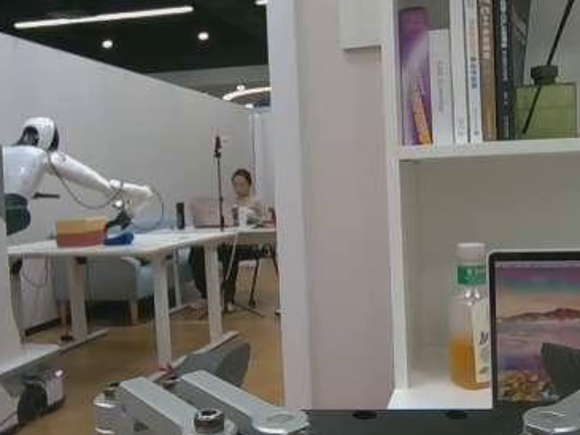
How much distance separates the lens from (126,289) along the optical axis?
15.810 feet

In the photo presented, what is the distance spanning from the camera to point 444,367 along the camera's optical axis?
96.0cm

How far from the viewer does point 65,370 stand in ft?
12.43

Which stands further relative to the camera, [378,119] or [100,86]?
[100,86]

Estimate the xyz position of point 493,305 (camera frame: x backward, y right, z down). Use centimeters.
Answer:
(-71.0, 23.8, 10.3)

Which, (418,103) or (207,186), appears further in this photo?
(207,186)

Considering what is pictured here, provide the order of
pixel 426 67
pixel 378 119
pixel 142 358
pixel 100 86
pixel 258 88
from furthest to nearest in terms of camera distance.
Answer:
pixel 258 88, pixel 100 86, pixel 142 358, pixel 378 119, pixel 426 67

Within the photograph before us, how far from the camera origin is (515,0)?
898 mm

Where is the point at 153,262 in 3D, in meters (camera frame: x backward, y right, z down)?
(-3.467, -0.724, 0.241)

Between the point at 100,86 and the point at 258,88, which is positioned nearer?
the point at 100,86

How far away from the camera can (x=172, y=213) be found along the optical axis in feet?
19.61

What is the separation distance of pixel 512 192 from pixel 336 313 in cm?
38.7

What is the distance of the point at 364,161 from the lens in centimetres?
111.8

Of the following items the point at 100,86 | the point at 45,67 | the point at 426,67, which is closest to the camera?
the point at 426,67

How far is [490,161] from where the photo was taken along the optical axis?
3.416 feet

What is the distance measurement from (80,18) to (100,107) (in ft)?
5.81

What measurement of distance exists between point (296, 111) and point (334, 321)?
0.39m

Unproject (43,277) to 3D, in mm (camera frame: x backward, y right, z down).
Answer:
(-4743, -1762, 427)

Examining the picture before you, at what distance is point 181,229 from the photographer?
502.8cm

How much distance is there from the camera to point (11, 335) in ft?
9.59

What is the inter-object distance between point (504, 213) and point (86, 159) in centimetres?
471.4

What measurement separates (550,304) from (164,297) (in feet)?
10.02

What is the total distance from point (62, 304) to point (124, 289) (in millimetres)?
476
